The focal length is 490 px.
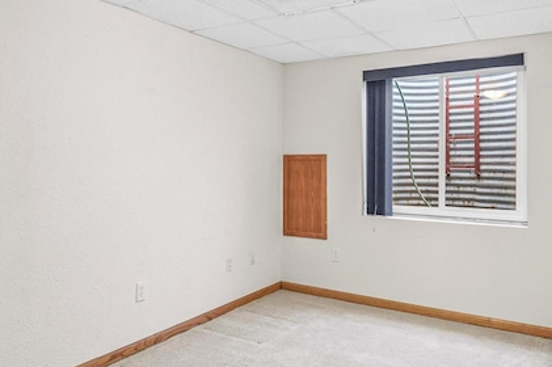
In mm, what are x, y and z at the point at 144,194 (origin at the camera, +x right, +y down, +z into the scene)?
(-938, 76, 3485)

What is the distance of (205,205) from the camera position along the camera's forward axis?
4071 mm

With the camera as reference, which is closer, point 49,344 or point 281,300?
point 49,344

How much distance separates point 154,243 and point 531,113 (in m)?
3.09

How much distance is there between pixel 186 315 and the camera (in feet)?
12.8

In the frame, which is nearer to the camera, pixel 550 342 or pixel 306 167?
pixel 550 342

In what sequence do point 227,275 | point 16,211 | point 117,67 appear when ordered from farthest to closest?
point 227,275
point 117,67
point 16,211

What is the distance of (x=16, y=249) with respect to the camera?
2685 millimetres

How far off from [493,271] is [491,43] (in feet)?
6.14

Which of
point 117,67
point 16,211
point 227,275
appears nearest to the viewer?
point 16,211

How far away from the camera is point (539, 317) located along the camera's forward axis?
152 inches

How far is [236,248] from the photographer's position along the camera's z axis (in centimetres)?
448

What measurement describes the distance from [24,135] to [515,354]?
349 cm

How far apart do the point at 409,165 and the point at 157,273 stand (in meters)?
2.67

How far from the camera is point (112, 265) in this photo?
128 inches

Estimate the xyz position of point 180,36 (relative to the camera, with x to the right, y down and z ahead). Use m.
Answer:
(-0.74, -1.15, 3.71)

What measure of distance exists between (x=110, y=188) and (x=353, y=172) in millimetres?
2348

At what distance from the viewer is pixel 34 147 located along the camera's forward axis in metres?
2.75

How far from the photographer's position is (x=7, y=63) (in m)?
2.60

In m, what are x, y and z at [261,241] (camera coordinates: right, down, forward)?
(-0.14, 0.57, 4.82)

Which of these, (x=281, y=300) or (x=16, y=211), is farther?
(x=281, y=300)

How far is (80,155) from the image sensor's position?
3.02 m

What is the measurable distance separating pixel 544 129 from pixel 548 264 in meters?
1.04
